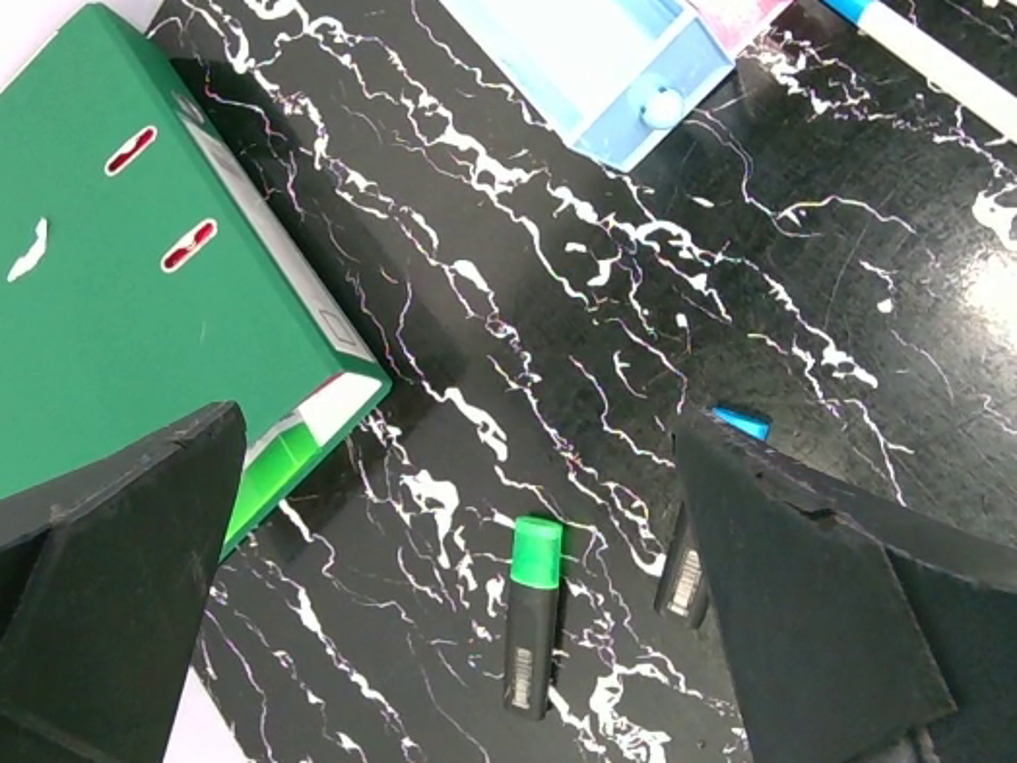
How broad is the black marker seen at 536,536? 1.0 inches
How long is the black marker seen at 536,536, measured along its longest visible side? 4.2 inches
